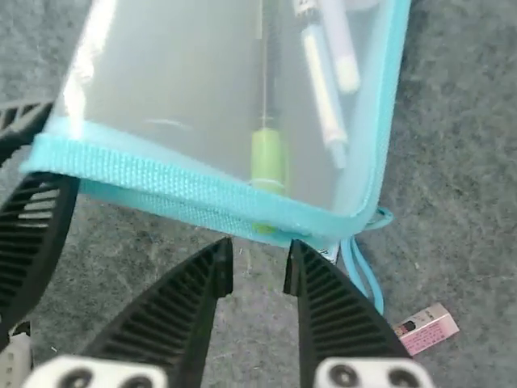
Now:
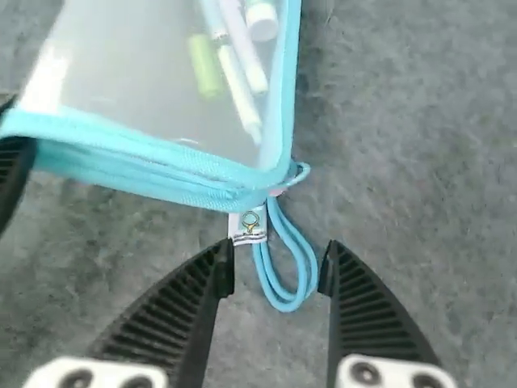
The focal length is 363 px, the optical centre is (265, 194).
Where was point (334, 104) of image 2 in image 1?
[432, 86]
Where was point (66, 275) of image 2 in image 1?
[118, 265]
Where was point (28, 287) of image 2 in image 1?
[79, 274]
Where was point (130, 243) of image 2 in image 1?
[184, 237]
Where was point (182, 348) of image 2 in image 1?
on the gripper
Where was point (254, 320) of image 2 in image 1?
hidden
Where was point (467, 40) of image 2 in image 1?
out of view
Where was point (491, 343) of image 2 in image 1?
out of view
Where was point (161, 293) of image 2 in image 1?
on the gripper
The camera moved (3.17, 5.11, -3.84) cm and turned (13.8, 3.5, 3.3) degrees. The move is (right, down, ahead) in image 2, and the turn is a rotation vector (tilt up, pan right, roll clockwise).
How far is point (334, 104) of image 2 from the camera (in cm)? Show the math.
Match in image 1: (432, 86)
Lens distortion: small
Corrected for the turn = (432, 86) rotated by (-13.8, -3.5, -3.3) degrees = (396, 170)
Disparity in y = 170 - 104 = 66 px
Pixels from centre = 170 - 194 = -24 px
Depth = (focal length · move down - pixels from centre · move ahead) / disparity = (363 · 5.11 - (-24) · (-3.84)) / 66 = (1854.93 - 92.16) / 66 = 1762.77 / 66 = 26.7 cm
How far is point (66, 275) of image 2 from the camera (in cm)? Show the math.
Match in image 1: (118, 265)
Lens distortion: small
Corrected for the turn = (118, 265) rotated by (-13.8, -3.5, -3.3) degrees = (85, 376)
Disparity in y = 376 - 275 = 101 px
Pixels from centre = 376 - 194 = 182 px
Depth = (focal length · move down - pixels from centre · move ahead) / disparity = (363 · 5.11 - 182 · (-3.84)) / 101 = (1854.93 - (-698.88)) / 101 = 2553.81 / 101 = 25.3 cm
